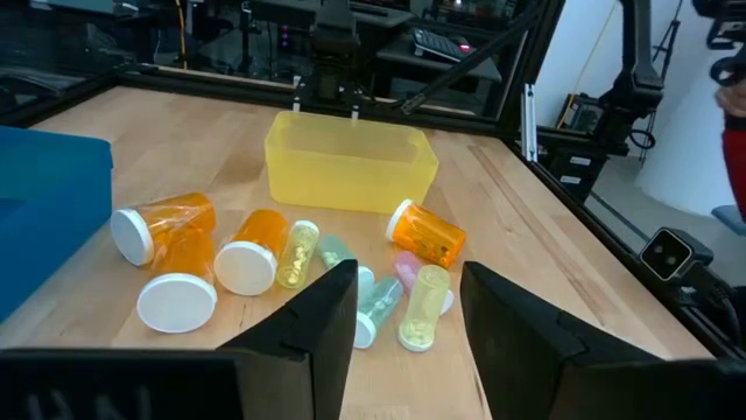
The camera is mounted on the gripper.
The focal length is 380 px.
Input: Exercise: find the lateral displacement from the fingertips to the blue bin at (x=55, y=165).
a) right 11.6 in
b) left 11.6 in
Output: b)
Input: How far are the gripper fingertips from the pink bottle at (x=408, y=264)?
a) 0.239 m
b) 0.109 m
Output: a)
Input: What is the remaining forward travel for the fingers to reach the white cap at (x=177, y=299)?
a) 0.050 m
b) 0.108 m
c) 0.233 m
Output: b)
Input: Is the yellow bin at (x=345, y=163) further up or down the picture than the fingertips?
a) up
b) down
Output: a)
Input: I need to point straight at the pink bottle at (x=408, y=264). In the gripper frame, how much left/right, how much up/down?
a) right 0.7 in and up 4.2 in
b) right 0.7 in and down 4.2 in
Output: b)
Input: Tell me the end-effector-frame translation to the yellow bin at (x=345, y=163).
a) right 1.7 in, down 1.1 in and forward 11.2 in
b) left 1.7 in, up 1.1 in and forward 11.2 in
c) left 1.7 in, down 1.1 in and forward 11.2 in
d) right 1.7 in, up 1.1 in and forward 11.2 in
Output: c)
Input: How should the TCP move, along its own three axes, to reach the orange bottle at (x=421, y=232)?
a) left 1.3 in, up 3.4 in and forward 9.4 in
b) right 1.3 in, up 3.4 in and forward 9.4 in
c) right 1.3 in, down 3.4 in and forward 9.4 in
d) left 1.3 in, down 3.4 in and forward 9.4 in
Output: c)
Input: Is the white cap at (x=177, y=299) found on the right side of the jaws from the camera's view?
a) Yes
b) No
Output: b)
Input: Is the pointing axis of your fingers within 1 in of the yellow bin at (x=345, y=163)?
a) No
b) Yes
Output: a)
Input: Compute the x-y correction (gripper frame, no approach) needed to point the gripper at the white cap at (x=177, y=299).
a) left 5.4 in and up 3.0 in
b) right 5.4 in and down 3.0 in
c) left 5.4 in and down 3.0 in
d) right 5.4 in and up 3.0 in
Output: c)
